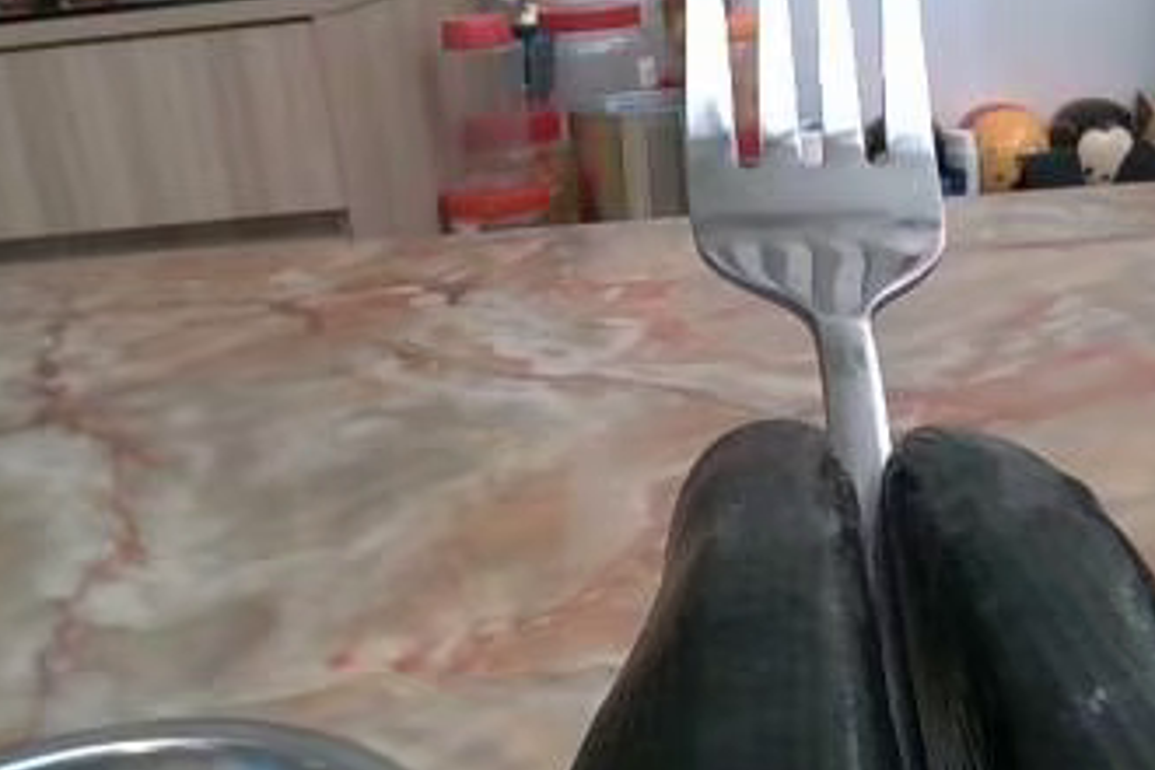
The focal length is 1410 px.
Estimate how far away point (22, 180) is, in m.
1.117
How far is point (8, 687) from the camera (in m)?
0.439
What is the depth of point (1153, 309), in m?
0.697
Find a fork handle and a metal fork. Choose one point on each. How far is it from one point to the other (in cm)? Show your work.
Fork handle: pixel (845, 337), depth ≈ 12.0 cm
Metal fork: pixel (831, 232), depth ≈ 12.8 cm
Difference across the image ≈ 1.0 cm
Depth difference = 12.8 - 12.0 = 0.8 cm
Total distance = √(difference across the image² + depth difference²) = √(1.0² + 0.8²) = 1.3 cm
